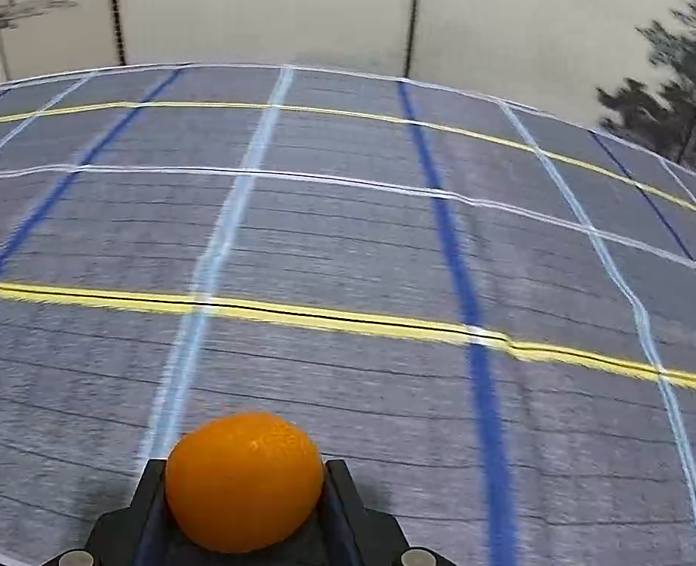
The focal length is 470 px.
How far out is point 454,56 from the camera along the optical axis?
2.250 ft

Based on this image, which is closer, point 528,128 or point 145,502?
point 145,502

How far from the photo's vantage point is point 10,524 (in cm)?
9.3

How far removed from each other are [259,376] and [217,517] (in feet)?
0.204

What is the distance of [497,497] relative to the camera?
0.414ft

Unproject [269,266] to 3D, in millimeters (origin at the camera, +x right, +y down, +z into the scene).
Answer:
(-32, -7, 189)

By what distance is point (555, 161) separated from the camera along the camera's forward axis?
335mm

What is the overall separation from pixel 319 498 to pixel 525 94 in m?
0.754

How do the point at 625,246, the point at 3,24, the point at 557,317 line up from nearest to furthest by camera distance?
the point at 557,317
the point at 625,246
the point at 3,24

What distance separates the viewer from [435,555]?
0.245 ft

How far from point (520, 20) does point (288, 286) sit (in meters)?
0.677

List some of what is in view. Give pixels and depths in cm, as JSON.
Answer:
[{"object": "small orange", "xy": [244, 481], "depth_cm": 9.0}]

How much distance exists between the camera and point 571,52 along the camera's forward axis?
0.614 metres

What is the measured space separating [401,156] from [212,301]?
6.64 inches

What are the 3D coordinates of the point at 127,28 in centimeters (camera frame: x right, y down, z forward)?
(-35.1, -46.8, 66.6)

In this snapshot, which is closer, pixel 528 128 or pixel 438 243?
pixel 438 243

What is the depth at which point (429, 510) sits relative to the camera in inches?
4.76

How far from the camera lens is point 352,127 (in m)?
0.312
